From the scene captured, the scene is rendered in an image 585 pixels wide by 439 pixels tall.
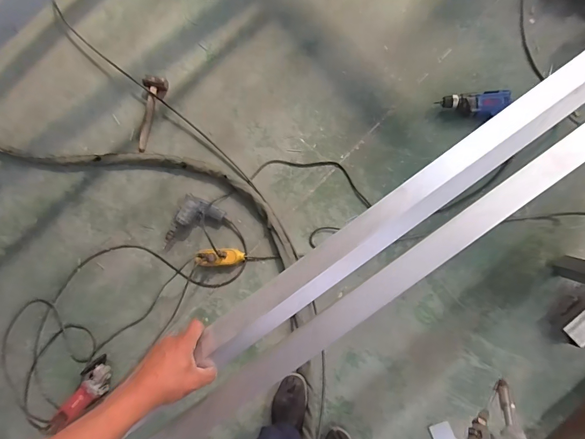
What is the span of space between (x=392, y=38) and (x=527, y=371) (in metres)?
1.101

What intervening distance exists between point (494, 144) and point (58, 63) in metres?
1.534

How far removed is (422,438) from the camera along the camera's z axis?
100.6 centimetres

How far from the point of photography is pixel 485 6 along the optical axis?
3.711 ft

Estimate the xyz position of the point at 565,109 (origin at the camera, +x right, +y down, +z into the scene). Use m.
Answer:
(0.438, -0.176, 0.555)

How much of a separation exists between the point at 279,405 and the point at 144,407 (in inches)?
25.53

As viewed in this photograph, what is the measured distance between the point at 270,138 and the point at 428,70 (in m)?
0.562

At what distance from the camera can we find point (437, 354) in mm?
1051

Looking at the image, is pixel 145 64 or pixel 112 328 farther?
pixel 145 64

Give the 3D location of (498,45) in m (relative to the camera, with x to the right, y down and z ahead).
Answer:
(0.657, -0.554, 1.109)

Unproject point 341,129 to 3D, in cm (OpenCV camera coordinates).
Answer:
(16.4, -30.1, 115.6)

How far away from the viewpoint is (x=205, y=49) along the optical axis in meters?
1.262

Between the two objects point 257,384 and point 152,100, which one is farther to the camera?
point 152,100

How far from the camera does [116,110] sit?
4.145 ft

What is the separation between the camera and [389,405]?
1039 millimetres

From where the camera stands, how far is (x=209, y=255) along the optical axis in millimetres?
1112

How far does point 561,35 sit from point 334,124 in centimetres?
76.2

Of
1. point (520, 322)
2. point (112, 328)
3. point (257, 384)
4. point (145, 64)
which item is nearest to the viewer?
point (257, 384)

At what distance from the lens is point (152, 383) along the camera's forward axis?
48.5cm

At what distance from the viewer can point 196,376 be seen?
0.535 m

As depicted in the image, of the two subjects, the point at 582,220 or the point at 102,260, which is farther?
the point at 102,260

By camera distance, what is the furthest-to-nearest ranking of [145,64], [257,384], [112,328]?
[145,64] → [112,328] → [257,384]

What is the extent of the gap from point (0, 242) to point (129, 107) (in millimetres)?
702
